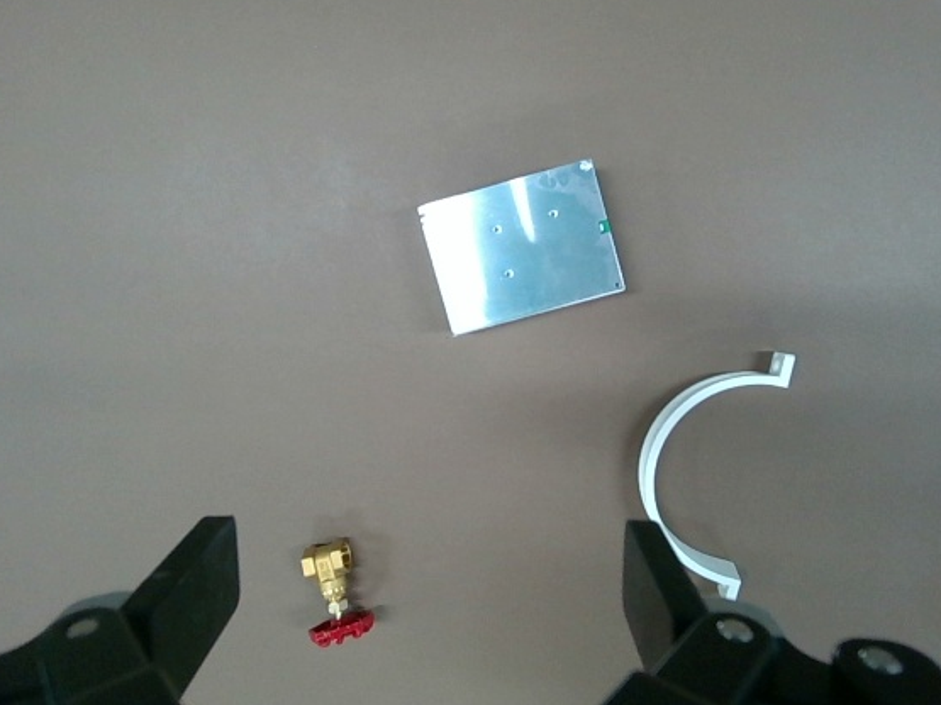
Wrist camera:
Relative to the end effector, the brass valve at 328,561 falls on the left.
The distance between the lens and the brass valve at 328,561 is 52 cm.
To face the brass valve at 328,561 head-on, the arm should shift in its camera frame down.
